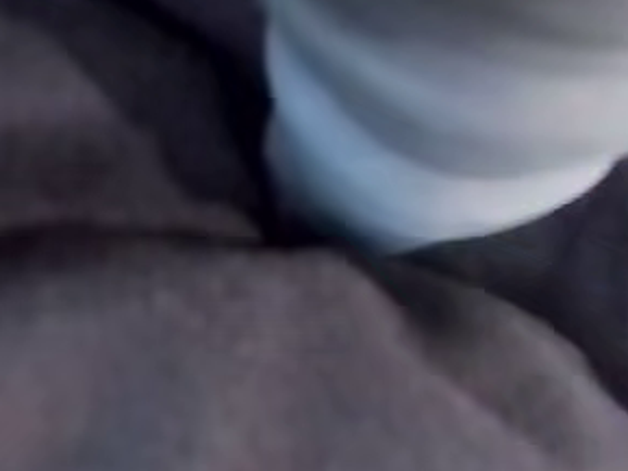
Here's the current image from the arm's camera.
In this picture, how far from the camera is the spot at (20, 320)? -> Estimated at 7.4 cm.
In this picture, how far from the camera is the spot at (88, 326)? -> Estimated at 8.0 cm.
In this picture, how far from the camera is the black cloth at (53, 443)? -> Estimated at 7.3 cm.
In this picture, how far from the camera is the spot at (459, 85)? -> Estimated at 6.0 cm.
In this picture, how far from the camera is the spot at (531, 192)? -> Estimated at 7.5 cm.
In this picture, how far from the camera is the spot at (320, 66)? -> Estimated at 6.1 cm.
